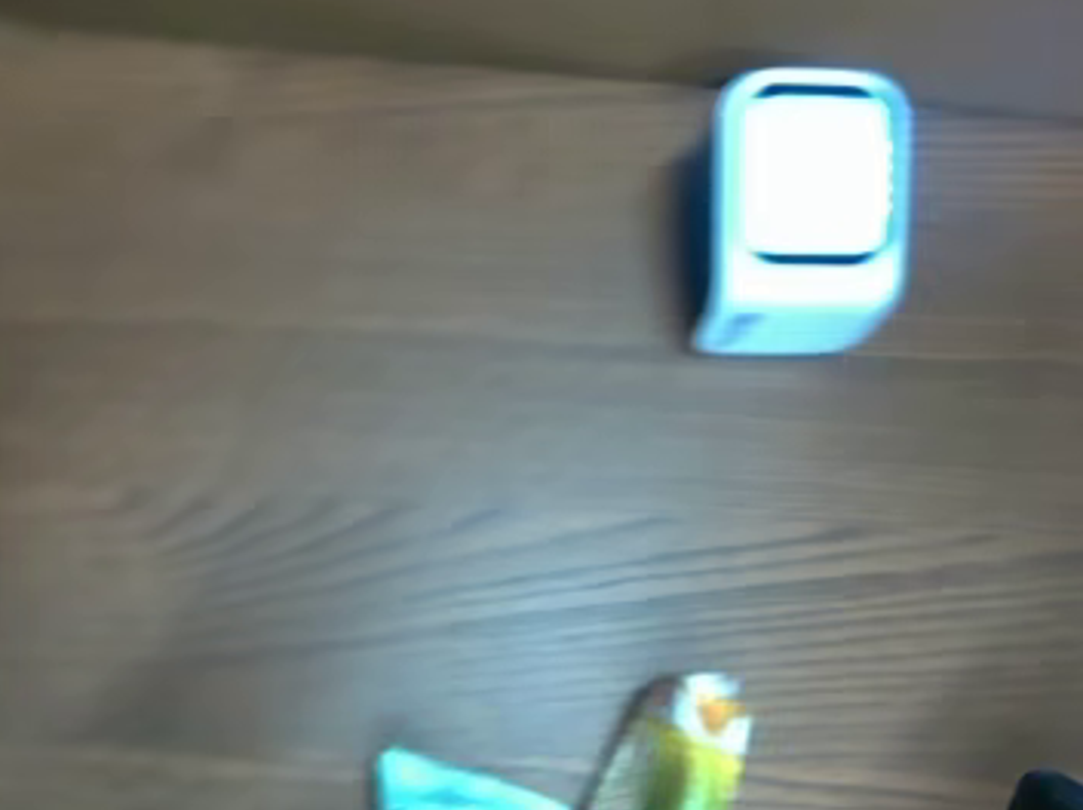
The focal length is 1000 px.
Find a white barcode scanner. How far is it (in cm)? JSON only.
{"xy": [814, 124], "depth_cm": 47.4}
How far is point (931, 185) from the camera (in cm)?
57.0
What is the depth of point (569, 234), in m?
0.541
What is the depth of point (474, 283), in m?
0.529
